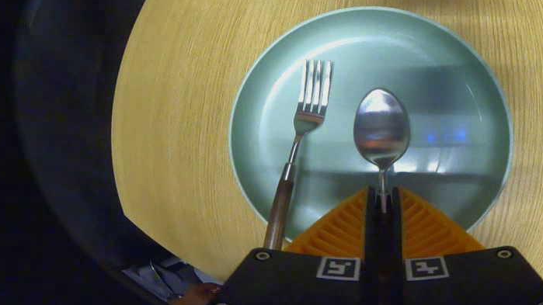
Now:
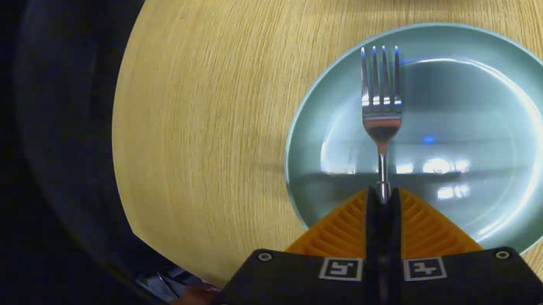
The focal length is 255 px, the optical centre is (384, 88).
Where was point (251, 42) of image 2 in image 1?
[221, 35]
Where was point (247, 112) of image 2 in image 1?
[214, 94]
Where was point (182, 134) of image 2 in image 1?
[166, 115]
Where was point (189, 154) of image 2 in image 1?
[170, 132]
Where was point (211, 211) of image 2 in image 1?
[184, 182]
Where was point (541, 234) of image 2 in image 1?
[469, 223]
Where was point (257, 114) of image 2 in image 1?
[221, 95]
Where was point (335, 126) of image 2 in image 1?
[273, 103]
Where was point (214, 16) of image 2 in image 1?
[197, 15]
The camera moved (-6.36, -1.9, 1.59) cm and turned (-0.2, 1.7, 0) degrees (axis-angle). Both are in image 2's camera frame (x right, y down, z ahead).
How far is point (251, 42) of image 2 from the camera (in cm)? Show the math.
Match in image 1: (221, 35)
Lens distortion: too large to triangulate
Depth ~ 22.4 cm
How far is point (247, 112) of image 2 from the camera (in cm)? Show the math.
Match in image 1: (214, 94)
Lens distortion: too large to triangulate
Depth ~ 20.7 cm
